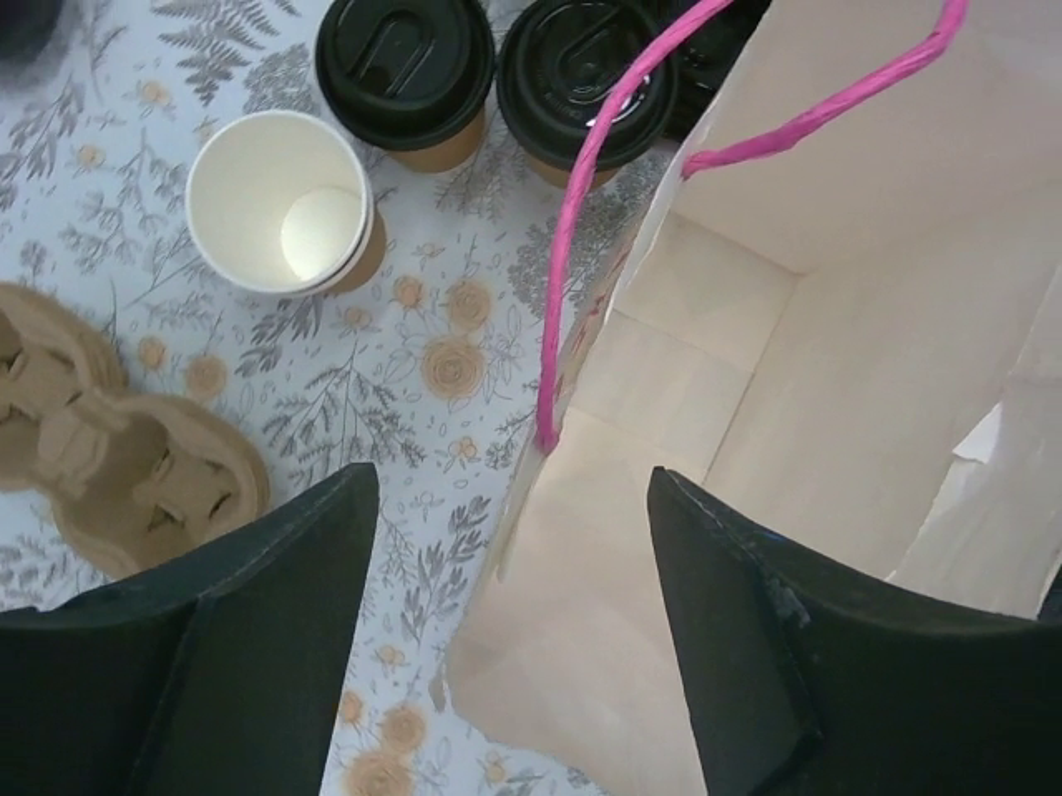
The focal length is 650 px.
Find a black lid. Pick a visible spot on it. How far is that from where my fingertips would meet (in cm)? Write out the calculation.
Where the fingertips would meet: pixel (511, 482), depth ≈ 14.9 cm
Black lid: pixel (404, 65), depth ≈ 30.5 cm
Forward = object depth - fingertip depth = 30.5 - 14.9 = 15.6 cm
Right of the fingertips ≈ -5.2 cm
Down from the fingertips ≈ -17.8 cm
Total distance = √(forward² + right² + down²) = √(15.6² + (-5.2)² + (-17.8)²) = 24.2 cm
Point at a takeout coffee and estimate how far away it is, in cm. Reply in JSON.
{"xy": [286, 223], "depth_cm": 39.1}
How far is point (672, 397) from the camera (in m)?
0.412
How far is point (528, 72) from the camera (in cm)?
30.6
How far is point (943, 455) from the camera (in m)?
0.214
